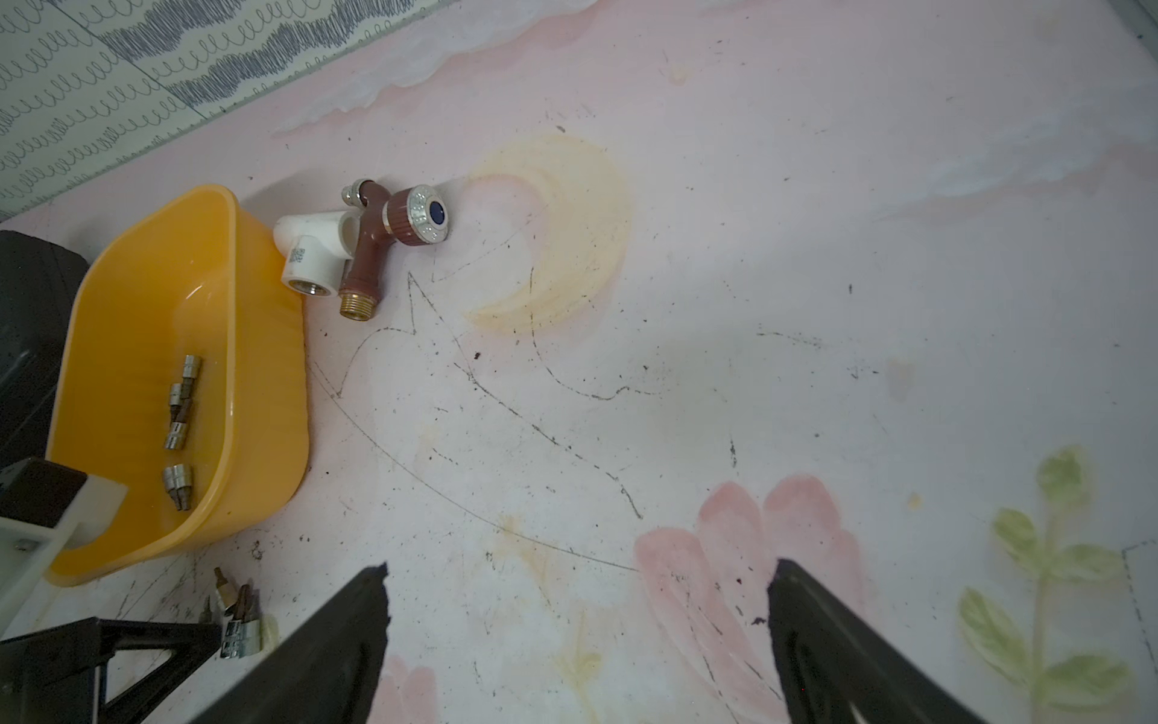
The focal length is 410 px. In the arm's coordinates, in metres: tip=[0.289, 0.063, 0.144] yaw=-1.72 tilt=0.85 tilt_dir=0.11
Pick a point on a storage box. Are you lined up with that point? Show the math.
Storage box: at (205, 300)
Spot straight below the gripper: (644, 546)
Error right in the picture ~ -0.387 m
Error up in the picture ~ 0.180 m
Picture right, in the arm's axes = (cos(yaw), sin(yaw)) = (cos(-1.72), sin(-1.72)) = (-0.149, -0.989)
Picture up, in the arm's axes = (-sin(yaw), cos(yaw)) = (0.989, -0.149)
Move = error right * picture right + error up * picture up = -0.387 * (-0.149, -0.989) + 0.180 * (0.989, -0.149) = (0.236, 0.356) m
New position = tip + move = (0.289, 0.063) + (0.236, 0.356) = (0.525, 0.419) m
Distance to move = sqrt(0.236**2 + 0.356**2) = 0.427 m
Lined up (within 0.02 m)? 0.427 >= 0.02, so no
